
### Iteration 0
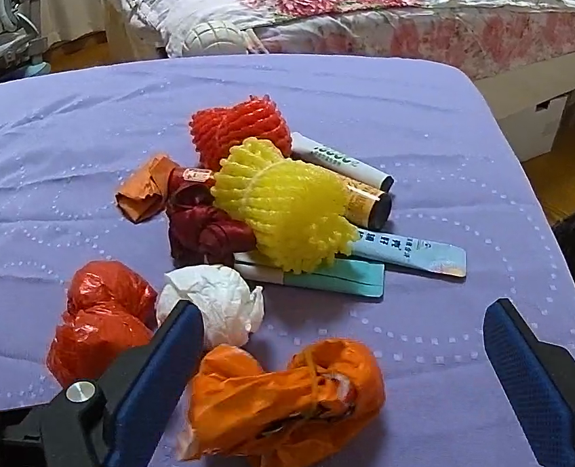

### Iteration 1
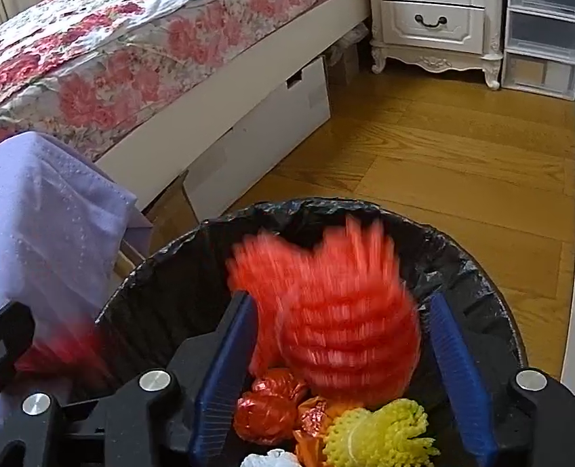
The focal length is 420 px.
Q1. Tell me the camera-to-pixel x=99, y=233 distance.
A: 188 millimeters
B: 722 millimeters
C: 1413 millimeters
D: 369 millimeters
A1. D: 369 millimeters

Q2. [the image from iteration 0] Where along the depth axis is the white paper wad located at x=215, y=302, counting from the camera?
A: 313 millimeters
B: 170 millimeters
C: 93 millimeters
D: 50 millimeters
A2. B: 170 millimeters

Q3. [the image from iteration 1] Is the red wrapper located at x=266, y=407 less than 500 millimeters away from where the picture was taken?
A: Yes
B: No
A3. A: Yes

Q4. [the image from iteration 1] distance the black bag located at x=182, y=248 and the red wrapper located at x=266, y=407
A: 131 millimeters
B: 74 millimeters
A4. A: 131 millimeters

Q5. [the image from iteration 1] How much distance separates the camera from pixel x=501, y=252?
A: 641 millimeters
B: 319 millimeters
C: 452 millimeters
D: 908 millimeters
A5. D: 908 millimeters

